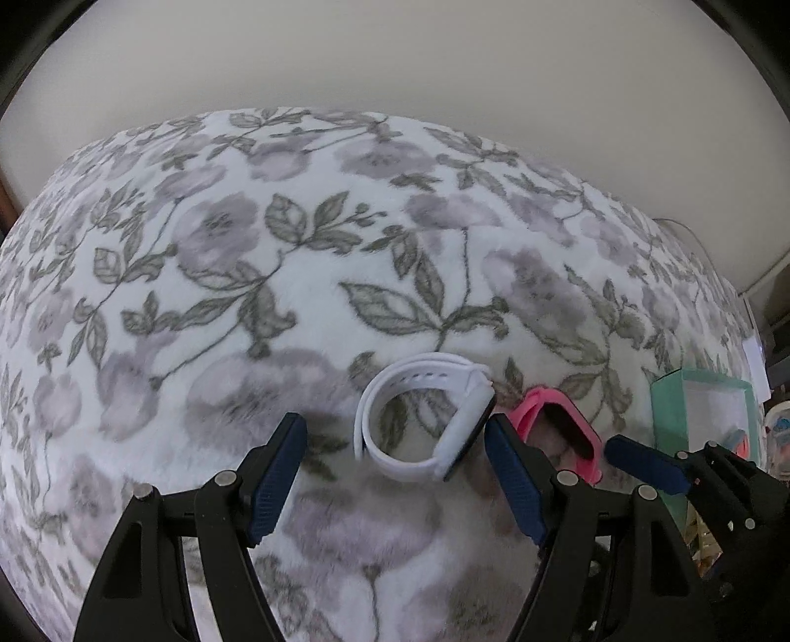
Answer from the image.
For someone looking through this camera's viewfinder, is the pink watch on their left or right?
=> right
Would the pink watch be in the half of this photo touching the neighbouring image if the neighbour went on the right?
=> yes
